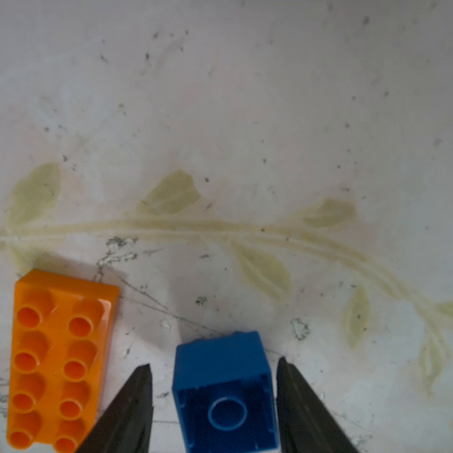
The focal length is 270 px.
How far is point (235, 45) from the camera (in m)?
0.082
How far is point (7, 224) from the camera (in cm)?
9.2
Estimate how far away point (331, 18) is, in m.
0.082
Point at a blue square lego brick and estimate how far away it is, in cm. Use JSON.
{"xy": [222, 383], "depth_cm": 8.6}
